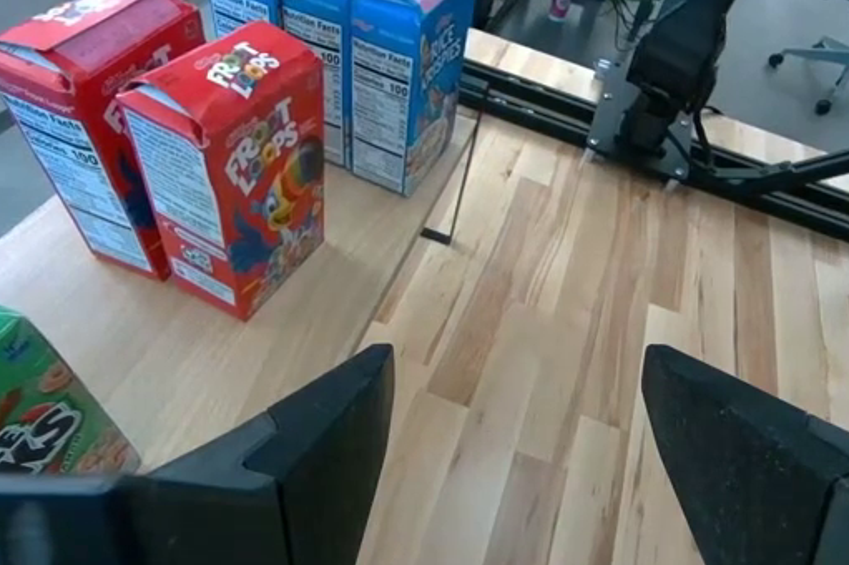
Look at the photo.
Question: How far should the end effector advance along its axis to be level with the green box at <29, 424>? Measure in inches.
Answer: roughly 1.4 inches

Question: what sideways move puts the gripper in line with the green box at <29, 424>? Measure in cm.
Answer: 14.3 centimetres left

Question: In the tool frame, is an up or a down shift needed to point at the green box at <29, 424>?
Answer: down

